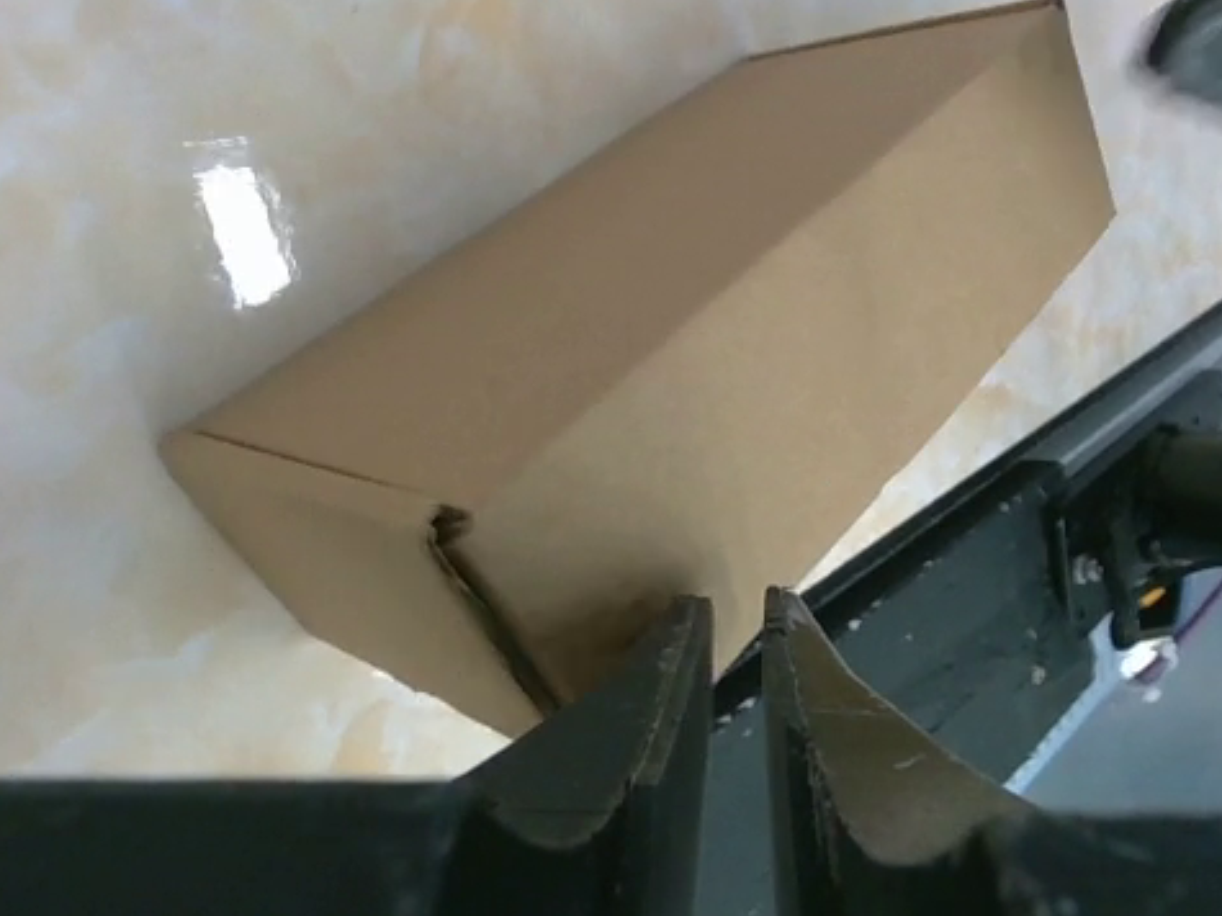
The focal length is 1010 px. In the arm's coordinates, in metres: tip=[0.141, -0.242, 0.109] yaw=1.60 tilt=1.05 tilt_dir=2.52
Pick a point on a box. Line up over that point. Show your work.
Box: pixel (647, 394)
Going straight down, the gripper lands at: (708, 612)
Gap right in the image: about -0.011 m
Gap up in the image: about 0.033 m
Image right, in the arm's axes = (cos(yaw), sin(yaw)) = (cos(1.60), sin(1.60)) = (-0.029, 1.000)
Image up, in the arm's axes = (-sin(yaw), cos(yaw)) = (-1.000, -0.029)
Move = gap right * image right + gap up * image up = -0.011 * (-0.029, 1.000) + 0.033 * (-1.000, -0.029) = (-0.033, -0.012) m
Target = tip + move = (0.141, -0.242) + (-0.033, -0.012) = (0.108, -0.254) m
Distance to move = sqrt((-0.033)^2 + (-0.012)^2) = 0.035 m
Already lined up (within 0.02 m)? 0.035 >= 0.02, so no
